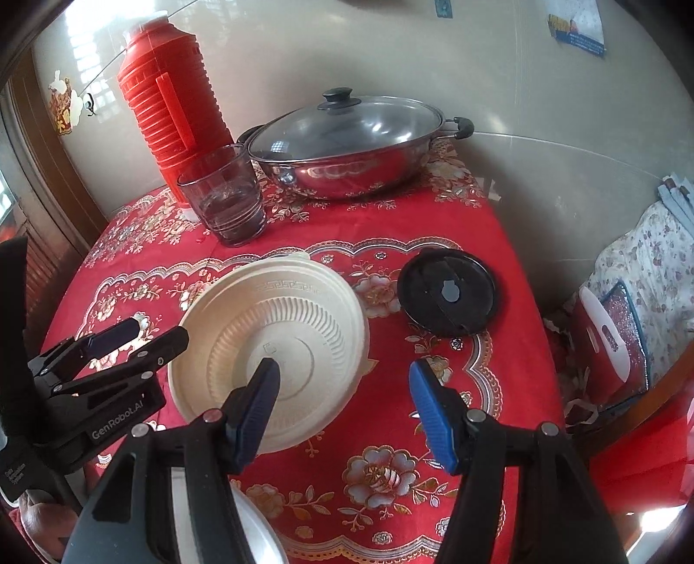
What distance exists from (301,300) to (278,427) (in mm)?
101

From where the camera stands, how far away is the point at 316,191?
0.973 ft

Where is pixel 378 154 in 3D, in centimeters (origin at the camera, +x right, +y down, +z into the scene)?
(3.4, -13.5, 23.4)

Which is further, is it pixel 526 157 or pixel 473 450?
pixel 526 157

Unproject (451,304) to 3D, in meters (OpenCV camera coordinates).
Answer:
(0.083, 0.009, 0.194)

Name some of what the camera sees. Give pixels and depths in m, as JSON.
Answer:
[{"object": "bowl", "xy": [273, 347], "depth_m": 0.207}]

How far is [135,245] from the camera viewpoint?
367 millimetres

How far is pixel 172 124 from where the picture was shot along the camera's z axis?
23.4cm

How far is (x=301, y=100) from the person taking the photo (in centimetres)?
39.1

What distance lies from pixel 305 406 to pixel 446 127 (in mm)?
335

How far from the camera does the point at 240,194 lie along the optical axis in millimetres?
251

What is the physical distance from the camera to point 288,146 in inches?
13.42

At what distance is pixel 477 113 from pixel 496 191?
0.194 m

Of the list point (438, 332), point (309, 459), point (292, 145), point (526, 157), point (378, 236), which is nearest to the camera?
point (309, 459)

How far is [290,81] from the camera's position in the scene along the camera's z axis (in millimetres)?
359

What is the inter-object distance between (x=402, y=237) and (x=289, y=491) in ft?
0.799

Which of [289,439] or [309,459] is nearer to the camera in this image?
[289,439]

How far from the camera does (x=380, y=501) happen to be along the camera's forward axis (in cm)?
13.1
